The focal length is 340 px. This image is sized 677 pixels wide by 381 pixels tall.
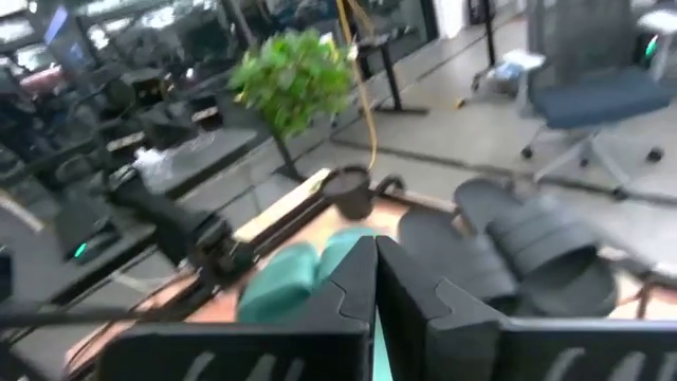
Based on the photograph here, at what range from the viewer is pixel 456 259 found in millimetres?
346

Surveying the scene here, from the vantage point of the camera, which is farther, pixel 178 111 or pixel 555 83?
pixel 555 83

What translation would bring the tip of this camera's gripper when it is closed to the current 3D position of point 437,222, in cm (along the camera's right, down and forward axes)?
(11.1, 2.4, 34.3)

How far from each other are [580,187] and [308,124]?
1.865 m

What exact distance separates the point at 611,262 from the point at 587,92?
5.911ft

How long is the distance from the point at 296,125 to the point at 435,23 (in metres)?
5.507

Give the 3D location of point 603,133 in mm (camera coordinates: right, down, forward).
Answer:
(1708, -374, 2247)

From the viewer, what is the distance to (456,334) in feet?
0.162

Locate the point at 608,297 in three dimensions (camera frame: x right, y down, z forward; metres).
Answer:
(0.232, 0.095, 0.299)

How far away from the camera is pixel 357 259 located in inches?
3.36

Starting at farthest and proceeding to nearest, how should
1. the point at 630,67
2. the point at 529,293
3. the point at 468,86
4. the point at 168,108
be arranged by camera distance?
the point at 468,86 → the point at 630,67 → the point at 168,108 → the point at 529,293

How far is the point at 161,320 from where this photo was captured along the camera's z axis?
0.714 meters

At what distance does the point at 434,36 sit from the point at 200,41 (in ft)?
11.849

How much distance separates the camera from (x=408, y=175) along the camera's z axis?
270.5cm

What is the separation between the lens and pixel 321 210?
3.005 ft

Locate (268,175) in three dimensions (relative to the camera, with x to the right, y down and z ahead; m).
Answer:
(-0.767, -0.154, 3.435)

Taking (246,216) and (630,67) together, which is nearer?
(630,67)

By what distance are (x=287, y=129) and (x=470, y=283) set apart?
18.81 inches

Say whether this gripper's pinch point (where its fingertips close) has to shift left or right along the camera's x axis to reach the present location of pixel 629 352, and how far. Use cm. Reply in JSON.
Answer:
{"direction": "right", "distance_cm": 1.9}

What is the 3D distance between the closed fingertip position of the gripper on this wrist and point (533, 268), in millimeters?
279

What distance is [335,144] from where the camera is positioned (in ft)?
12.126

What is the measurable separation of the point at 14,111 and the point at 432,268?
3676 mm

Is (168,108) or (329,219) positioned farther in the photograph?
(329,219)

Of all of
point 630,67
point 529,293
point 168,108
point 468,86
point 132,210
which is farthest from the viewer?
point 468,86

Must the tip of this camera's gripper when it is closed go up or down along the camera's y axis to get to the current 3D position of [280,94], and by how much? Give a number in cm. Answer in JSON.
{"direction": "up", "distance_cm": 19.4}

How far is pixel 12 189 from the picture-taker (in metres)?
2.760

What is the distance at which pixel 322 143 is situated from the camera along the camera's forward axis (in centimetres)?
384.1
